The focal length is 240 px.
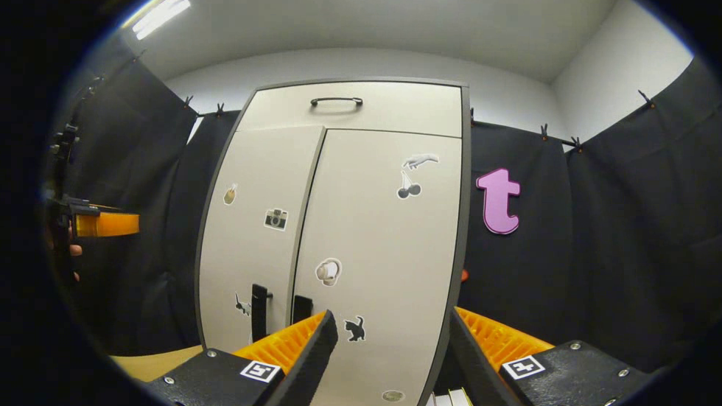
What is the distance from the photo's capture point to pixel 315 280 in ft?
1.190

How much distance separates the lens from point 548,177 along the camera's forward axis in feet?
2.160

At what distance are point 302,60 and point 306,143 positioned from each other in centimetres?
160.5

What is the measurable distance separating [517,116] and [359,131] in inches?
53.98

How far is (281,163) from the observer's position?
1.399 feet

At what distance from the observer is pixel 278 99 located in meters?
0.497

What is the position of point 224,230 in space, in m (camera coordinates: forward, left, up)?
(0.425, 0.285, -0.062)

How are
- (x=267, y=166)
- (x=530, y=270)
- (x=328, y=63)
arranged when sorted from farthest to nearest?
(x=328, y=63)
(x=530, y=270)
(x=267, y=166)

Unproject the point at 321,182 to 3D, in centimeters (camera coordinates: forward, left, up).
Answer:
(40.0, 6.8, 4.0)

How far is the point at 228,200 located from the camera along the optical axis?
1.438 feet

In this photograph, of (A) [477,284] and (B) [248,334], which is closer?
(B) [248,334]

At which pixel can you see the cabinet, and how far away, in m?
(374,242), 0.357 m

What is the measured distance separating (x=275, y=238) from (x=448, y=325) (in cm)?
33.0

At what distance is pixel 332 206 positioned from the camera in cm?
38.4

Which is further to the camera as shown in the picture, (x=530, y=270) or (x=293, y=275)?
(x=530, y=270)

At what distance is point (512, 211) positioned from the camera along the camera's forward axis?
2.188 feet

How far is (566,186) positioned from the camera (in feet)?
2.063

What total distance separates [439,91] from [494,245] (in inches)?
21.83
